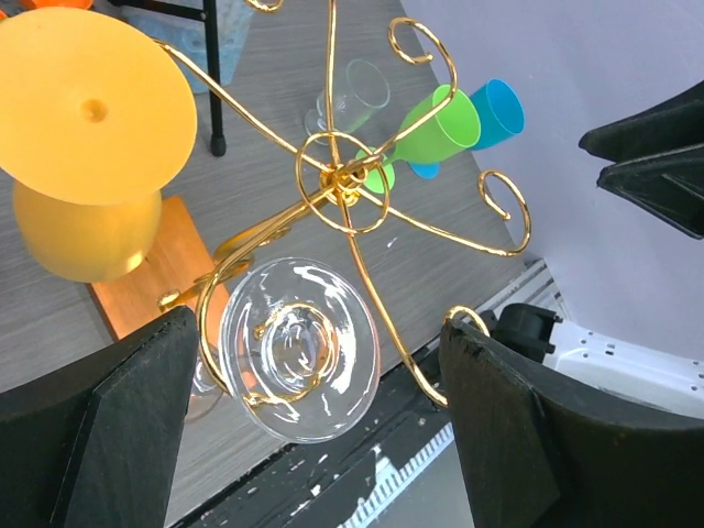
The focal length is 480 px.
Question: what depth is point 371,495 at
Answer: 565 millimeters

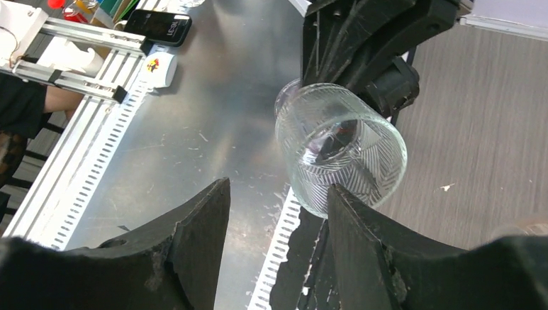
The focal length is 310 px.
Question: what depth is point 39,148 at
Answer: 1149 millimeters

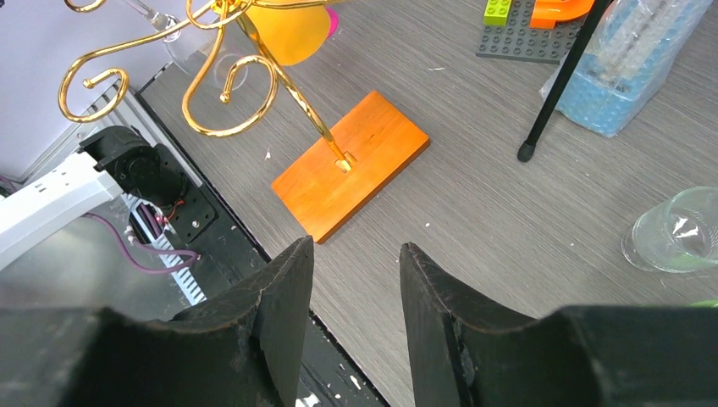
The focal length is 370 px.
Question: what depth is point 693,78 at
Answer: 455 millimeters

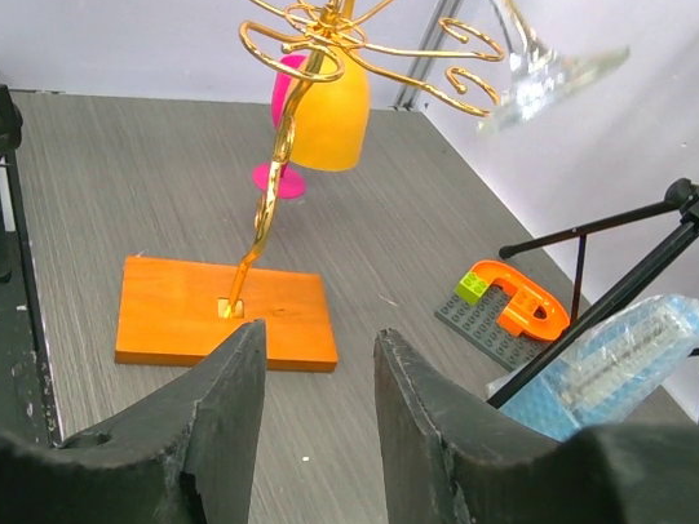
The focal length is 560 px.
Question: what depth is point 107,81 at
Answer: 844 millimeters

